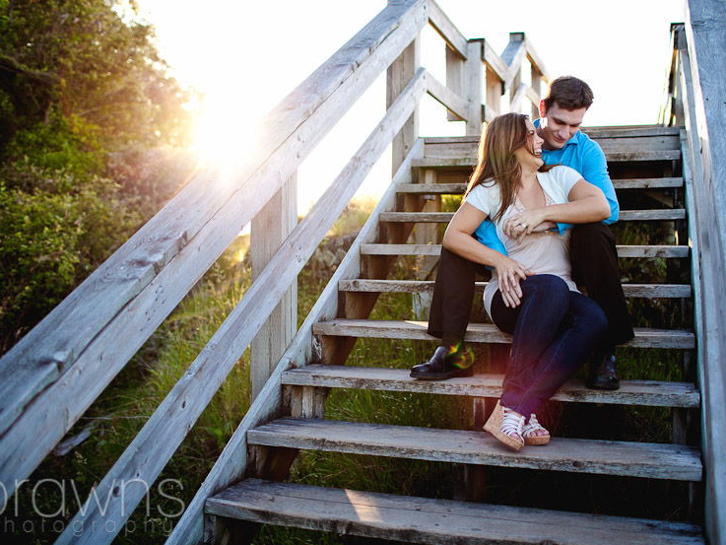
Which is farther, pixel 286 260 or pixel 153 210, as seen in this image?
pixel 153 210

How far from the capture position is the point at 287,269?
226 cm

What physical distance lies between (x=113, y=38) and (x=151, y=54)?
1942mm

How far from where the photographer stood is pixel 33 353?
1155 millimetres

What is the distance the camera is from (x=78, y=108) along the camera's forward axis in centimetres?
1094

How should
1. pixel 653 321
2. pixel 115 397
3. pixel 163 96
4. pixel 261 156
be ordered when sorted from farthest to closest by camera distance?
pixel 163 96
pixel 115 397
pixel 653 321
pixel 261 156

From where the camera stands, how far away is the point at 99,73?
401 inches

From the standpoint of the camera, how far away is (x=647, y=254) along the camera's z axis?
261 cm

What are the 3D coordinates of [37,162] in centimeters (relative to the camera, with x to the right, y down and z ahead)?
(-454, -154, 827)

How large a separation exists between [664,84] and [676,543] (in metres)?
4.62

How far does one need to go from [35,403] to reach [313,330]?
1.47 metres

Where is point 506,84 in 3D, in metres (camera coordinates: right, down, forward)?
(1.43, -1.88, 5.83)

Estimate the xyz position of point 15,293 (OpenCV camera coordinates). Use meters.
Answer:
(-2.80, 0.17, 4.77)

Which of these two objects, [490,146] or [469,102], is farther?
[469,102]

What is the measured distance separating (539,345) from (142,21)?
11.7 metres

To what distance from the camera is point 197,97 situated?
47.1ft

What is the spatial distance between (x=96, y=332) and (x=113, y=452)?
2641 millimetres

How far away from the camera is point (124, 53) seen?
10.3 m

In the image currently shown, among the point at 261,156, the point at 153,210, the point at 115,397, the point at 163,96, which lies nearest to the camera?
the point at 261,156

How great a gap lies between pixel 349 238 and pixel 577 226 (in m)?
3.53

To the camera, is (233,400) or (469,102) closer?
(233,400)

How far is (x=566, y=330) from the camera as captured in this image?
1.93m

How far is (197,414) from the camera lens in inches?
74.4
